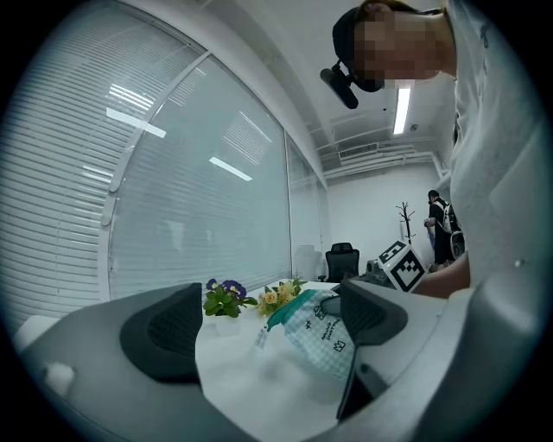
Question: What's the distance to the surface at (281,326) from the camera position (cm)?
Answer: The surface at (281,326) is at a depth of 30.9 cm.

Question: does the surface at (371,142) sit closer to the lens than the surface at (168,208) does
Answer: no

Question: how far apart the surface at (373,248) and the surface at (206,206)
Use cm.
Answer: Taking depth into account, the surface at (373,248) and the surface at (206,206) are 323.3 cm apart.

